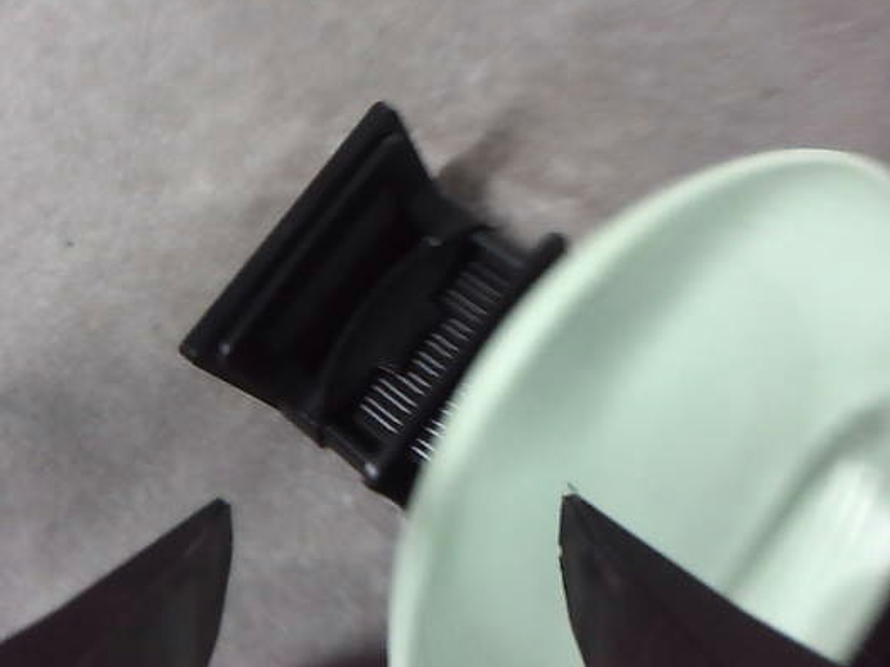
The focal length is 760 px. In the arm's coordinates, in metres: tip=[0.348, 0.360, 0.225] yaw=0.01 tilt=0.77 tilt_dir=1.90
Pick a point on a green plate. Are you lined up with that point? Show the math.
Green plate: pixel (683, 444)
Where the gripper would land if it went straight down: (441, 541)
Offset right in the image ≈ 0.053 m
Offset up in the image ≈ 0.032 m
Image right, in the arm's axes = (cos(yaw), sin(yaw)) = (cos(0.01), sin(0.01)) = (1.000, 0.010)
Image up, in the arm's axes = (-sin(yaw), cos(yaw)) = (-0.010, 1.000)
Move = offset right × image right + offset up × image up = 0.053 × (1.000, 0.010) + 0.032 × (-0.010, 1.000) = (0.053, 0.033) m
Target = tip + move = (0.348, 0.360) + (0.053, 0.033) = (0.401, 0.393) m
Length of the move = √(0.053² + 0.033²) = 0.062 m
Lined up (within 0.02 m)? 0.062 ≥ 0.02, so no
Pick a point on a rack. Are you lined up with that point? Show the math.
Rack: pixel (328, 325)
Where the gripper would land if it went straight down: (441, 541)
Offset right in the image ≈ -0.070 m
Offset up in the image ≈ 0.094 m
Image right, in the arm's axes = (cos(yaw), sin(yaw)) = (cos(0.01), sin(0.01)) = (1.000, 0.010)
Image up, in the arm's axes = (-sin(yaw), cos(yaw)) = (-0.010, 1.000)
Move = offset right × image right + offset up × image up = -0.070 × (1.000, 0.010) + 0.094 × (-0.010, 1.000) = (-0.071, 0.093) m
Target = tip + move = (0.348, 0.360) + (-0.071, 0.093) = (0.277, 0.453) m
Length of the move = √((-0.071)² + 0.093²) = 0.117 m
Lined up (within 0.02 m)? 0.117 ≥ 0.02, so no
